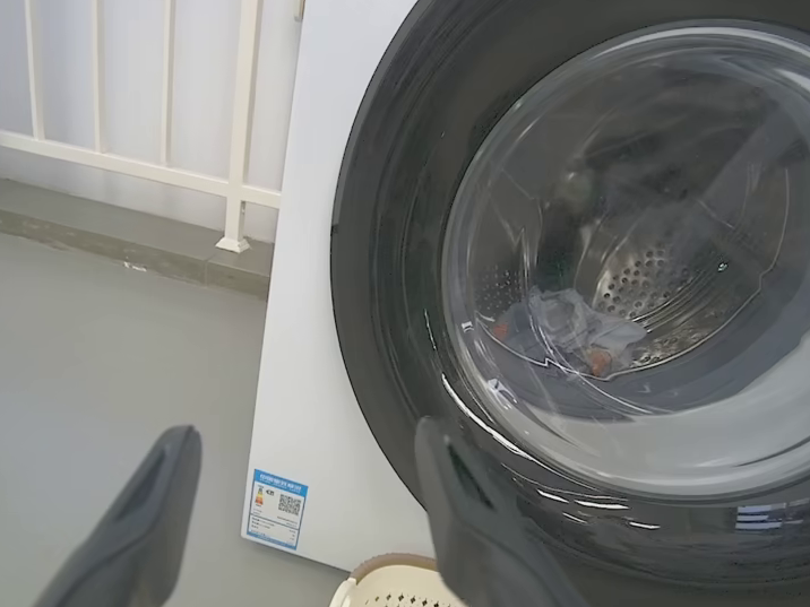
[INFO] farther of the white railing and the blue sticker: The white railing.
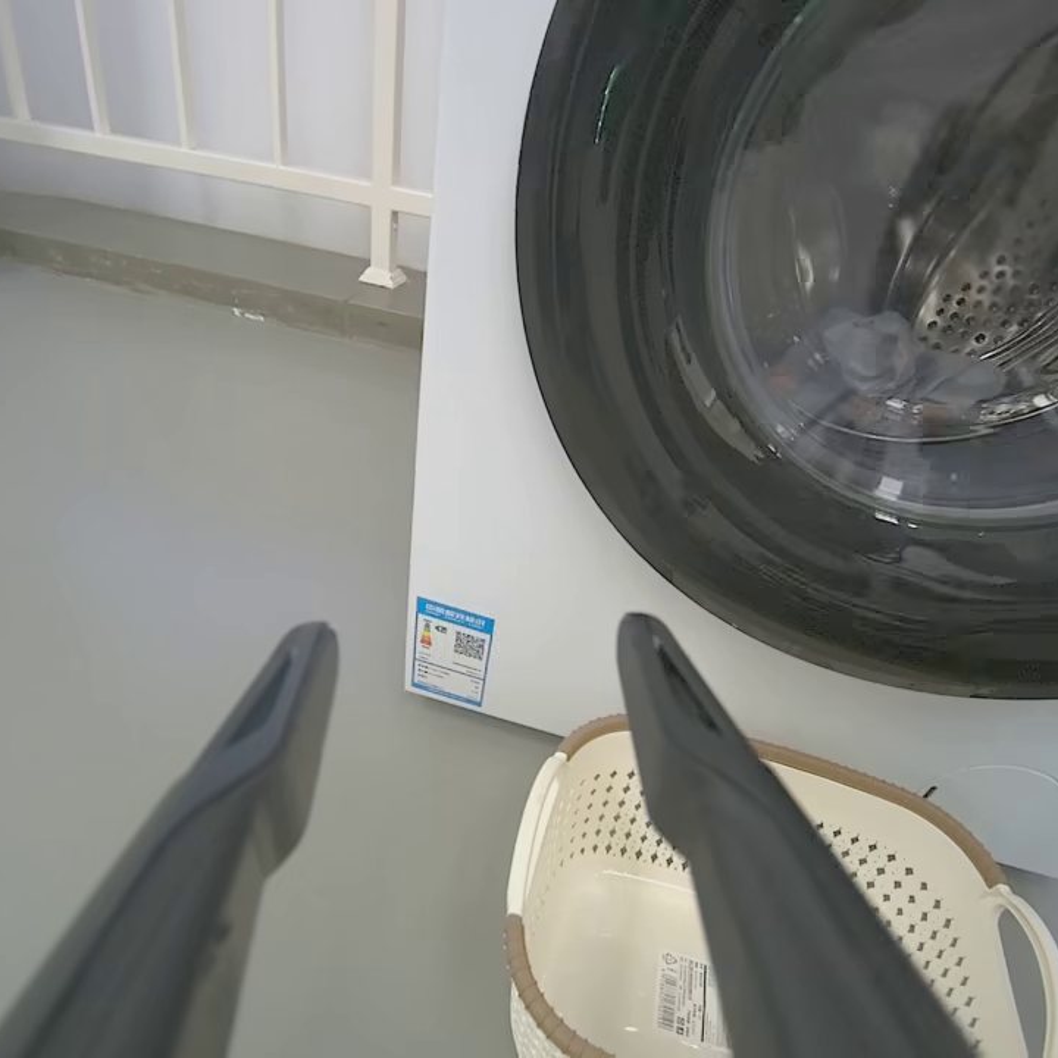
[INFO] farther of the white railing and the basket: The white railing.
